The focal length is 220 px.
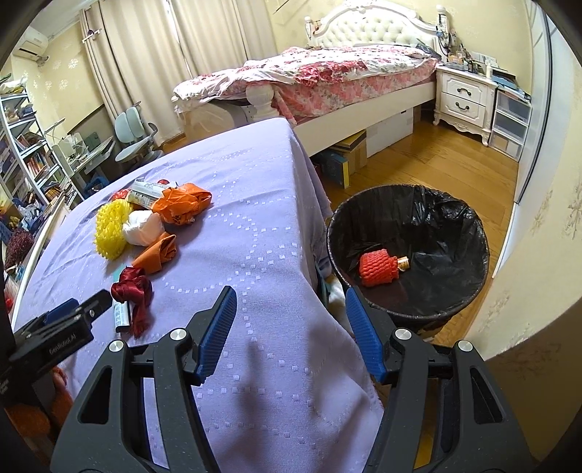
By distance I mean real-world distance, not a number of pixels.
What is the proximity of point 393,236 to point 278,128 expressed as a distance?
0.284m

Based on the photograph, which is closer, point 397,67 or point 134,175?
point 134,175

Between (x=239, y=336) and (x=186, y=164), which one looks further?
(x=186, y=164)

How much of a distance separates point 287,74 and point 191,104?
2.963 feet

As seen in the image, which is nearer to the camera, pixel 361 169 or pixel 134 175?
pixel 134 175

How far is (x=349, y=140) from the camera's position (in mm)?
1024

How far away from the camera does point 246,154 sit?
0.975ft

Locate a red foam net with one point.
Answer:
[378,267]

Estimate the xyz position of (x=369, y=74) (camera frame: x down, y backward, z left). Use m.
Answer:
(-0.770, -0.825, -0.371)

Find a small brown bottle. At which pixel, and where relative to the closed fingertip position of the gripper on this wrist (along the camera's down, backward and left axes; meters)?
[402,262], offset (0.013, -0.238, -0.197)

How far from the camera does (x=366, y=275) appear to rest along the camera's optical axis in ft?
1.155

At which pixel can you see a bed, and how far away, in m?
[327,72], 0.716 m

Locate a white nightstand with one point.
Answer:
[465, 98]

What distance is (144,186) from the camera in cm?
22.3

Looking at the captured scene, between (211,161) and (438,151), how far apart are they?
4.923 feet

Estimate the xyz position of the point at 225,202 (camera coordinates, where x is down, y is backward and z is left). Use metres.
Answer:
(-0.034, -0.228, 0.070)

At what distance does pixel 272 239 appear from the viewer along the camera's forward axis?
0.578 ft

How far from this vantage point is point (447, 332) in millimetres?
551

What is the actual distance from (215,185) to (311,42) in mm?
3194

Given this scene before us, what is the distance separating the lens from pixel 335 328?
142 mm

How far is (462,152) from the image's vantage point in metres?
1.172
